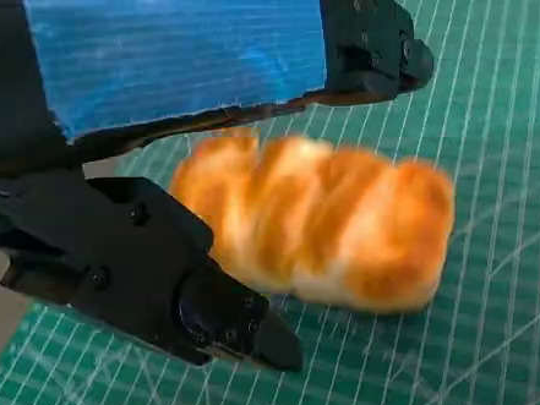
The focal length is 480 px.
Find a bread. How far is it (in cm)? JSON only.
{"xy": [317, 222], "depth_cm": 16.3}
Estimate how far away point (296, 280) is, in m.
0.166
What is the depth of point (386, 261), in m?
0.156
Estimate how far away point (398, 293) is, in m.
0.157
